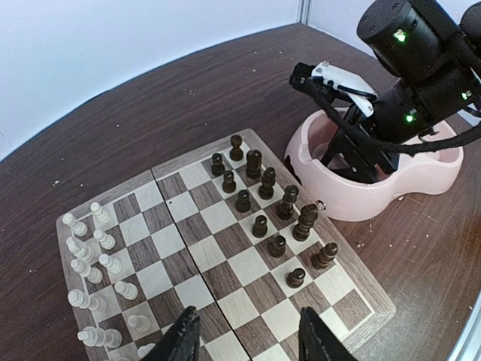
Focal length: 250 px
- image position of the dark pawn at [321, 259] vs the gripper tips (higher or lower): higher
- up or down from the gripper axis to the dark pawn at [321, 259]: down
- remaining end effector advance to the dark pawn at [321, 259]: 11 cm
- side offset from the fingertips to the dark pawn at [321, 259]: 6 cm right
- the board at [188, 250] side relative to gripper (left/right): left
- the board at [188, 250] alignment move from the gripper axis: 6 cm left; 7 cm down
